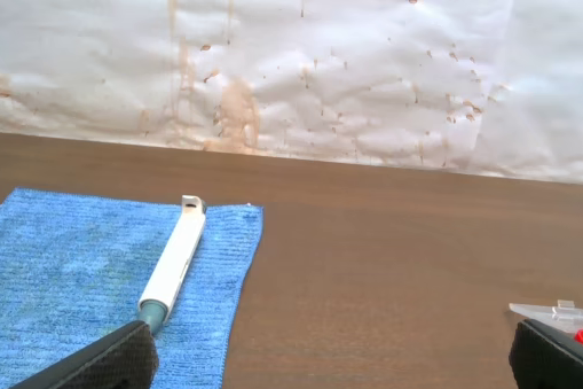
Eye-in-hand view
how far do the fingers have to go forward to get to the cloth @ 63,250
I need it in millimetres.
217
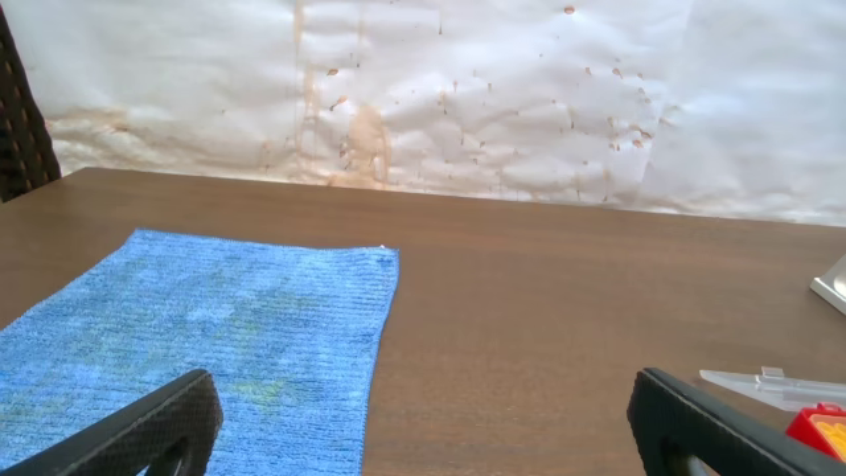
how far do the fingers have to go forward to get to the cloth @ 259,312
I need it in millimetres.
226
